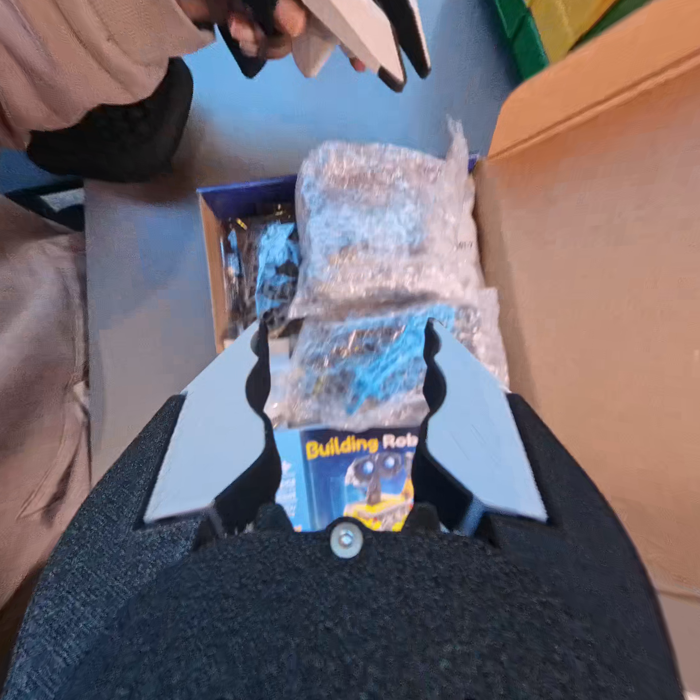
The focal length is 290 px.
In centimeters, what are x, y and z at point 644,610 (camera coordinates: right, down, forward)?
(4.7, 4.2, 4.7)

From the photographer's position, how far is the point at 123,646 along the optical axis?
0.040 meters

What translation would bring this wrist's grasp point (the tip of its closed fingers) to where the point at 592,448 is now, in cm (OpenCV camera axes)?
(16.2, 8.0, 4.3)

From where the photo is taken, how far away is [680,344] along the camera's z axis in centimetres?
17.6

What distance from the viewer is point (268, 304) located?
0.761ft

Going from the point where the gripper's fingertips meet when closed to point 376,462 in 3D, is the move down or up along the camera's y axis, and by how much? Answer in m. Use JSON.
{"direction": "down", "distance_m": 0.094}

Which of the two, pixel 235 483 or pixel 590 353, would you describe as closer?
pixel 235 483

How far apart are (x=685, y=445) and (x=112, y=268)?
0.450m

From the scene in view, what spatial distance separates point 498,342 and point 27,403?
1.156 ft

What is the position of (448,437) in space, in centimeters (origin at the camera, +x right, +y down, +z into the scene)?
(2.5, 2.3, 7.5)

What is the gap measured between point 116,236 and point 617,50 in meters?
0.388

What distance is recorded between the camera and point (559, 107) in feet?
0.604

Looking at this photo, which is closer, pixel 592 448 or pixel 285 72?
pixel 592 448

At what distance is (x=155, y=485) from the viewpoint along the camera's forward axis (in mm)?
64

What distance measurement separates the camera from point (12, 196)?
35.0 centimetres

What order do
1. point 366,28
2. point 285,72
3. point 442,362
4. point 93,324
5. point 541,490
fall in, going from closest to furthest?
1. point 541,490
2. point 442,362
3. point 366,28
4. point 93,324
5. point 285,72

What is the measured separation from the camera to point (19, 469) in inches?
9.02

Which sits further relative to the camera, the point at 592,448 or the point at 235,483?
the point at 592,448

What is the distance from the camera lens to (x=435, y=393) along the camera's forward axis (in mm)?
102

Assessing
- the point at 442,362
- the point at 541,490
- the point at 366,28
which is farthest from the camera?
the point at 366,28

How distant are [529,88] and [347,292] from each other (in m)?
0.164

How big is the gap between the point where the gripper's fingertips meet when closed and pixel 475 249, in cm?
12.6

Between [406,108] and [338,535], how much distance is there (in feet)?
1.225

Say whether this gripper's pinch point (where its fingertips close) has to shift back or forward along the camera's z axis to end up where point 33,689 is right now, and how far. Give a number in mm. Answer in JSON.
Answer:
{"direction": "back", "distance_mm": 113}

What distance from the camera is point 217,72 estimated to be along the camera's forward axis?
295 mm

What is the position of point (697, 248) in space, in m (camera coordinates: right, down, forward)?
(0.199, -0.058, 0.168)

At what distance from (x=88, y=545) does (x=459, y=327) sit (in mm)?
200
